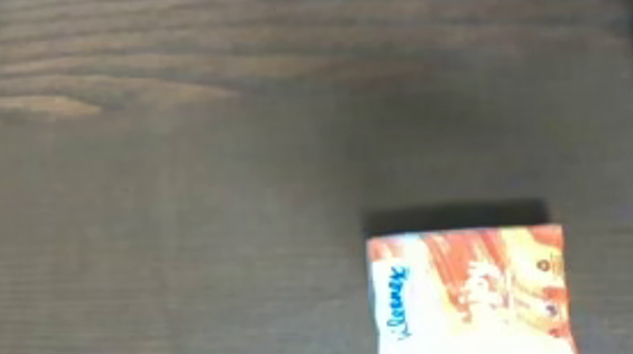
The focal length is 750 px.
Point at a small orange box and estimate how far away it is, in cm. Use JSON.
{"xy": [475, 299], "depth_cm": 27.9}
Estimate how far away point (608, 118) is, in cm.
31.4
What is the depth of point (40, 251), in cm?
37.4
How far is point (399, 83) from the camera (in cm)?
34.5
